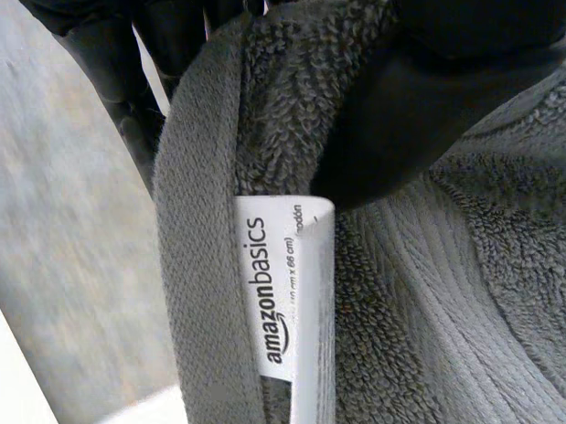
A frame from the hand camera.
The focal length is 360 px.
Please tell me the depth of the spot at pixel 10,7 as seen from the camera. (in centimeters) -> 44.1 cm
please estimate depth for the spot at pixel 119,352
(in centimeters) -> 49.5 cm
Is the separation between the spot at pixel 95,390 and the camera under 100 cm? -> Yes
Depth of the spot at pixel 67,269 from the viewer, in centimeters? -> 47.2 cm
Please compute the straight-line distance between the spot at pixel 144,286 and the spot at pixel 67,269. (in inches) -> 3.9 in
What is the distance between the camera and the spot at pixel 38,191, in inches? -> 18.1 in
